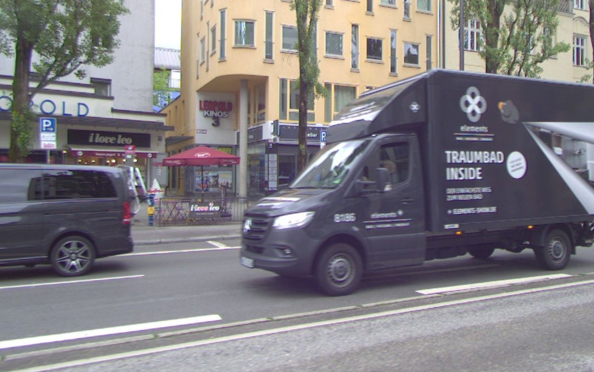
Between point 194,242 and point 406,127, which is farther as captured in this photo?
point 194,242

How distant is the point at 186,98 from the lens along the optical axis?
31.8 metres

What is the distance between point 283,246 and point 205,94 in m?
23.7

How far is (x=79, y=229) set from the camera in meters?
9.01

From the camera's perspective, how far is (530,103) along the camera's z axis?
840cm

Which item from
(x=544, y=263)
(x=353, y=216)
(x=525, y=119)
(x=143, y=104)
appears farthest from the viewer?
(x=143, y=104)

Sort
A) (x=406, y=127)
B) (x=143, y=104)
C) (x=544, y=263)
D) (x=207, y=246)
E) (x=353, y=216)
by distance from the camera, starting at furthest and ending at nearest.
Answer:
(x=143, y=104) > (x=207, y=246) > (x=544, y=263) > (x=406, y=127) > (x=353, y=216)

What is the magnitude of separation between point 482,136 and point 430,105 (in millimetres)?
1030

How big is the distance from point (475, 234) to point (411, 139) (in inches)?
81.8

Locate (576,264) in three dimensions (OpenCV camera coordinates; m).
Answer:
(4.83, 1.30, 8.67)

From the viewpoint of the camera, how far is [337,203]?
6.97 metres

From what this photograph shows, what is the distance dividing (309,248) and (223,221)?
10.4 m

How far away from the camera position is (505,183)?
814 centimetres

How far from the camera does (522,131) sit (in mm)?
8267

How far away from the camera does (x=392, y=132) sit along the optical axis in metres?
7.65

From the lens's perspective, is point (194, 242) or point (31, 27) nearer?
point (194, 242)

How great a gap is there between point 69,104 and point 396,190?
71.0ft

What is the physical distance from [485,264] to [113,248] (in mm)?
6647

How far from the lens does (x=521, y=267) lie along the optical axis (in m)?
8.61

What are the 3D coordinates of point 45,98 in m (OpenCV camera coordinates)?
(-11.17, -3.76, 22.93)

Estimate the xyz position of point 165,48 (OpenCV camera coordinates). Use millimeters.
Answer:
(-17760, -17786, 68628)

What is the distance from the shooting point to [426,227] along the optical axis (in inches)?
301

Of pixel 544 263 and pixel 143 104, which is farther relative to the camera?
pixel 143 104
